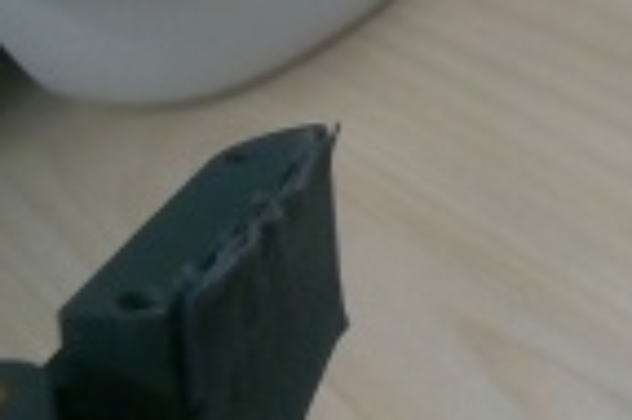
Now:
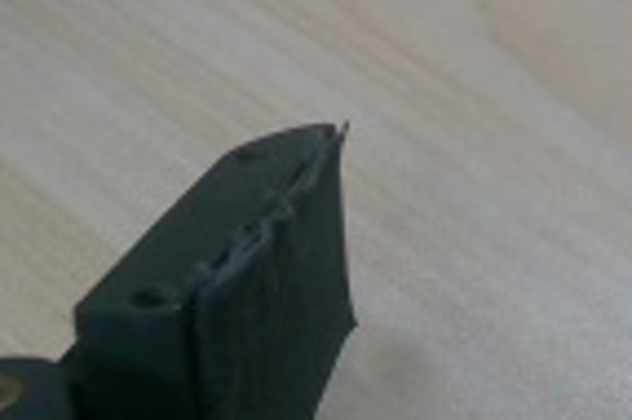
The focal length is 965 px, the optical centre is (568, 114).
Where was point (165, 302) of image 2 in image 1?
on the gripper
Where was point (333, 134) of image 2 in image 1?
on the gripper
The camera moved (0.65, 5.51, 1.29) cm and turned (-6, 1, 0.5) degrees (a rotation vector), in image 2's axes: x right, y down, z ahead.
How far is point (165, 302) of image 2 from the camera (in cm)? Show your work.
Match in image 1: it moves with the camera, so can't triangulate
Depth ≈ 6.3 cm
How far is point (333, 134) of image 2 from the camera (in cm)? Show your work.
Match in image 1: it moves with the camera, so can't triangulate
Depth ≈ 9.0 cm
